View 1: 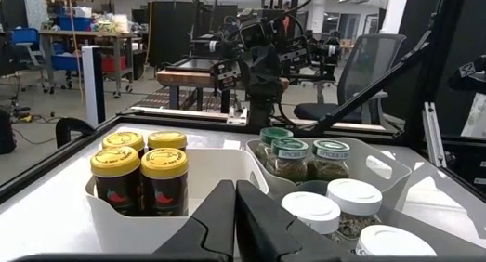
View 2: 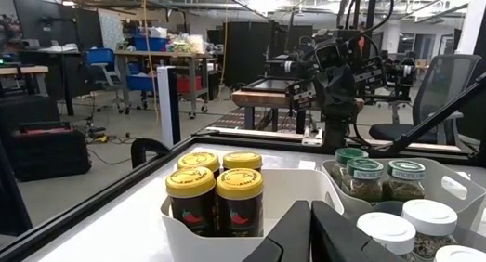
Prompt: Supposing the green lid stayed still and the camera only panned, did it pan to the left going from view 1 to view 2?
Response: yes

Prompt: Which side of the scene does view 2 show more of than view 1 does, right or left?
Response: left

